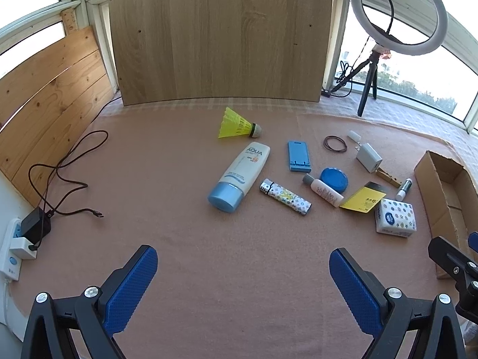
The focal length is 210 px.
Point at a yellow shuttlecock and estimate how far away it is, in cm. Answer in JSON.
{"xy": [234, 125], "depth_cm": 36.9}
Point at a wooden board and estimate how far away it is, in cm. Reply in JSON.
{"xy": [200, 25], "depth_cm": 37.2}
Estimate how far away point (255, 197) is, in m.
0.316
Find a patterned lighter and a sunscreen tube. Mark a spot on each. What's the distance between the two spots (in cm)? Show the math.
Patterned lighter: pixel (270, 188), depth ≈ 31.3 cm
Sunscreen tube: pixel (242, 174), depth ≈ 30.6 cm
Difference in the image plane ≈ 4.7 cm
Depth difference = 31.3 - 30.6 = 0.7 cm
Distance = sqrt(difference in the image plane^2 + depth difference^2) = sqrt(4.7^2 + 0.7^2) = 4.8 cm
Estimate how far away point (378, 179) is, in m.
0.343
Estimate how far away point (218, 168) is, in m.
0.351
